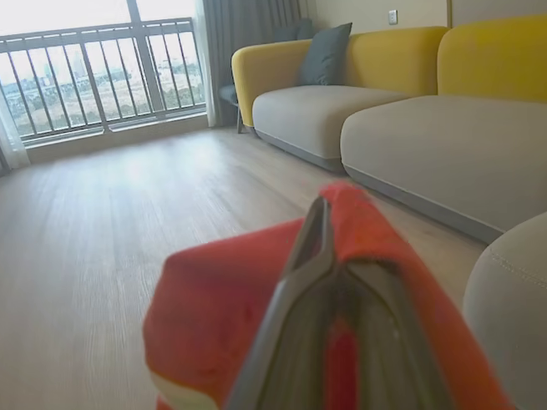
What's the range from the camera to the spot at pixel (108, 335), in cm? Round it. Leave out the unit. 124
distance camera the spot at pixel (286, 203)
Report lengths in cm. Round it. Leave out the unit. 184
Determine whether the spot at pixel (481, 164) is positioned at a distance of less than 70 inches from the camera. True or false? True.
